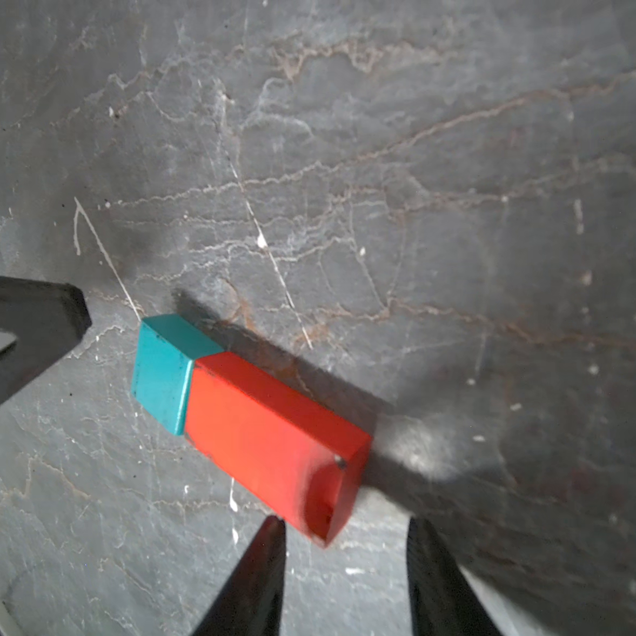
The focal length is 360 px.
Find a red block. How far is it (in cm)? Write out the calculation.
Pixel: (291, 451)
Edge pixels: (243, 484), (300, 394)
Apparent size = sqrt((300 - 243)**2 + (484 - 394)**2) = 107 px
Physical size ~ 3.0 cm
Distance from the camera = focal length * physical size / apparent size = 360 * 3.0 / 107 = 10.1 cm
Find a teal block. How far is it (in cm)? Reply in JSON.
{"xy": [172, 343], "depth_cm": 12.2}
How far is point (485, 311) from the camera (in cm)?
8.3
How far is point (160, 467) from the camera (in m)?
0.162
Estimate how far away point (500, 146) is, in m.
0.077
